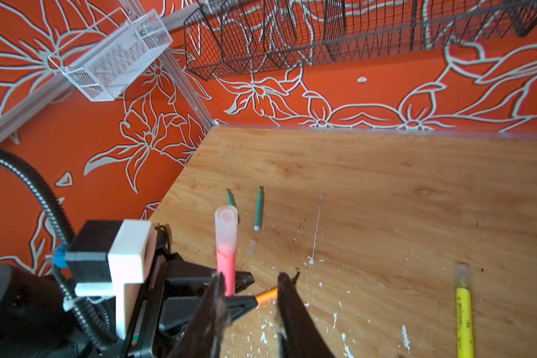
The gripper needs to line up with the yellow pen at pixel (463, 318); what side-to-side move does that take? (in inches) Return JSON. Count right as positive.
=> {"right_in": 12.4}
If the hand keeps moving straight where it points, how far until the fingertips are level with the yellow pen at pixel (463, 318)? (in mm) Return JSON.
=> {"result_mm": 114}
